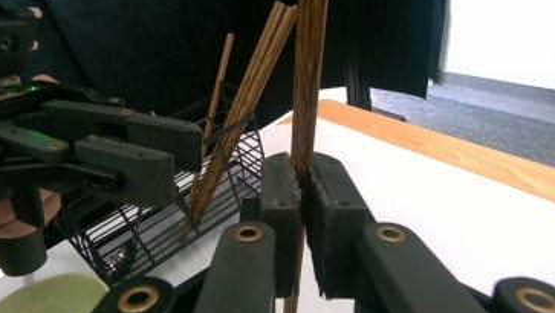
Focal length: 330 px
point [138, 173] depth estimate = 4.9 in
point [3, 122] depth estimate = 5.6 in
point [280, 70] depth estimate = 58.4 in
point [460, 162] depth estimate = 16.8 in
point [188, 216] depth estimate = 14.0 in
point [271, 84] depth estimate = 58.5 in
